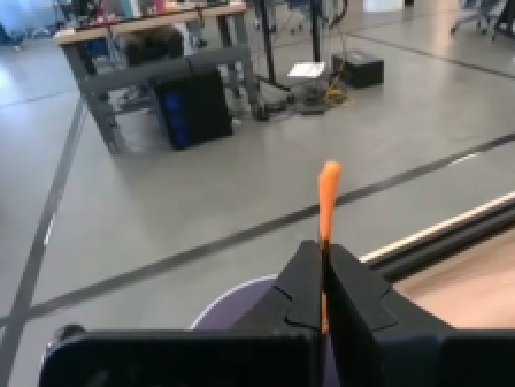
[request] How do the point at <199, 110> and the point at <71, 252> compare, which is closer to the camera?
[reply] point at <71, 252>
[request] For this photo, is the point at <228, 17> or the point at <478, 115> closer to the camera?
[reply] point at <478, 115>
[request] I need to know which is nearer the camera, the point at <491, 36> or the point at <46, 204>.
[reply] point at <46, 204>
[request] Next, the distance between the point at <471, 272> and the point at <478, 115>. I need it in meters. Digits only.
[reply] 2.56
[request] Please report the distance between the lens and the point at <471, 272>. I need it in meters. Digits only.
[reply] 0.29
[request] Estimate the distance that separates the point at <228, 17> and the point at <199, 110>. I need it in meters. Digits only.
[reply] 0.82
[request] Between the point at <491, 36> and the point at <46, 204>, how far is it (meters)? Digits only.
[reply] 4.70
